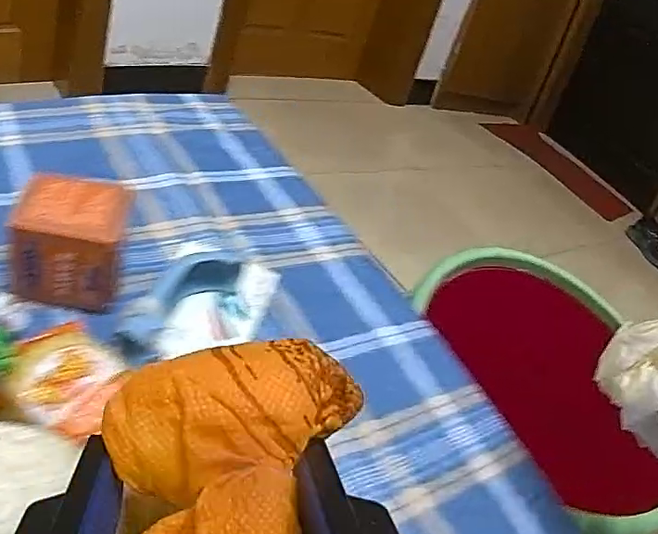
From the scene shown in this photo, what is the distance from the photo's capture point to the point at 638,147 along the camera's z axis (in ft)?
8.238

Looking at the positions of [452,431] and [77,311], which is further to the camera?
[452,431]

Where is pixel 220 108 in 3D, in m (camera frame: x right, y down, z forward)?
(-0.085, -0.130, 0.448)

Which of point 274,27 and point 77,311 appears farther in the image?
point 274,27

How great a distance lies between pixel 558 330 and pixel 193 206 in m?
0.323

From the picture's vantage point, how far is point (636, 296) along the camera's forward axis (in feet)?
5.946

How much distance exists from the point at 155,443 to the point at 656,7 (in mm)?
3077

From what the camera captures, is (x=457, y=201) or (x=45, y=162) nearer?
(x=45, y=162)

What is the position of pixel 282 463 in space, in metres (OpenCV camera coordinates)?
(-0.008, 0.038, 0.105)

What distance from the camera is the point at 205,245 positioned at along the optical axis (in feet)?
1.001

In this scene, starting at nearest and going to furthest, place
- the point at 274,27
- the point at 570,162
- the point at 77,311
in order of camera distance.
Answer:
1. the point at 77,311
2. the point at 274,27
3. the point at 570,162

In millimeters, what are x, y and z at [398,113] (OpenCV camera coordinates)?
(307, -637, 2322)

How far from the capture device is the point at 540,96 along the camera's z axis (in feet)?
9.287

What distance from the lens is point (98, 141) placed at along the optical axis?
14.03 inches

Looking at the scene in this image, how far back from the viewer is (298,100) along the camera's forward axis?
206.0cm

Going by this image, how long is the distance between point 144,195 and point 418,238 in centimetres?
128.3

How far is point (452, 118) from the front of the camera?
8.330 ft

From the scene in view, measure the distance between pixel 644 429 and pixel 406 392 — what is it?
0.118 meters

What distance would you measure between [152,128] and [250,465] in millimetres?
337

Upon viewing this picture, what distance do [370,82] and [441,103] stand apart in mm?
374

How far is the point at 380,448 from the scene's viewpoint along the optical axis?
0.791 feet

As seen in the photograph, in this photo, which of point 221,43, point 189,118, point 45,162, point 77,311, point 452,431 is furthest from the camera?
point 221,43

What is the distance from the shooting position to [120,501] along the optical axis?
3.93 inches
